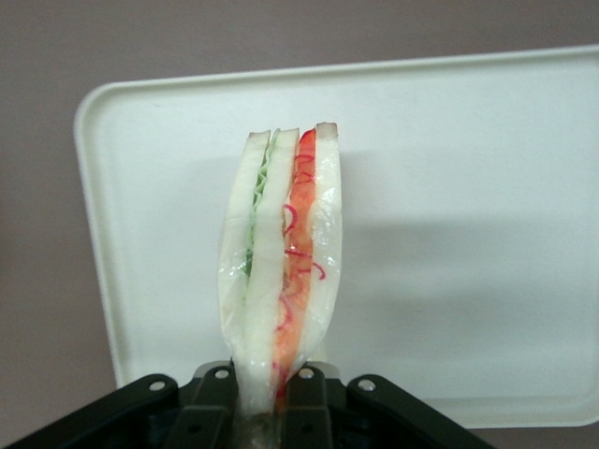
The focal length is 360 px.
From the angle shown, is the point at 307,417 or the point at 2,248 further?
the point at 2,248

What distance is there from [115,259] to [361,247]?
186 millimetres

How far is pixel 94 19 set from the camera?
24.7cm

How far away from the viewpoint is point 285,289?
0.438 ft

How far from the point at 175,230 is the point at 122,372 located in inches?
5.03

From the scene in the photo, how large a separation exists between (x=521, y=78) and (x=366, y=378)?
0.231m

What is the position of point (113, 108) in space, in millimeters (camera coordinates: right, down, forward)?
(-132, -85, 254)

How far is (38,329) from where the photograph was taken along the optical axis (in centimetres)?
29.2

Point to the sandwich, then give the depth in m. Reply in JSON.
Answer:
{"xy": [280, 263], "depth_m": 0.139}

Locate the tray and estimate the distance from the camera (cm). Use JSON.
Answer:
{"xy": [469, 187], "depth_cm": 25.1}

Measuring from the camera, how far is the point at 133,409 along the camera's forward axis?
0.099m

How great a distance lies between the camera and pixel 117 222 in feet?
0.885

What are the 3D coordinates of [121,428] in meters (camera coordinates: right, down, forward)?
(-0.047, 0.052, 0.094)

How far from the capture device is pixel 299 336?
0.418 feet

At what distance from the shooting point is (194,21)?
24.4 cm

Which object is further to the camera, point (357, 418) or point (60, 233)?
point (60, 233)

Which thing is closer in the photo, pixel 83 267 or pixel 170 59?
pixel 170 59

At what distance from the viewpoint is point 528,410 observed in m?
0.280

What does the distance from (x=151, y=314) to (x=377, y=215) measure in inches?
7.45
